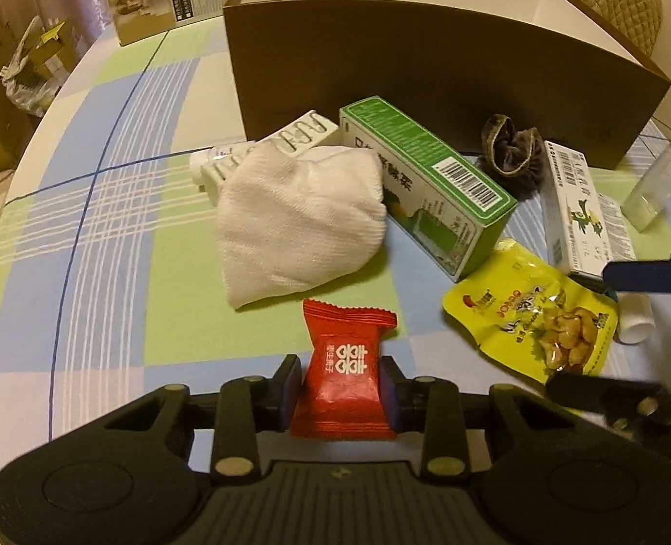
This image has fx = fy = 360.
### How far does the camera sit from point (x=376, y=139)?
About 0.194 meters.

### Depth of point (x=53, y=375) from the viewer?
Roughly 0.171 meters.

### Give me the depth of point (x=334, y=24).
0.170 meters or so.

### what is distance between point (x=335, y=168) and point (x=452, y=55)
Close to 0.110 meters.

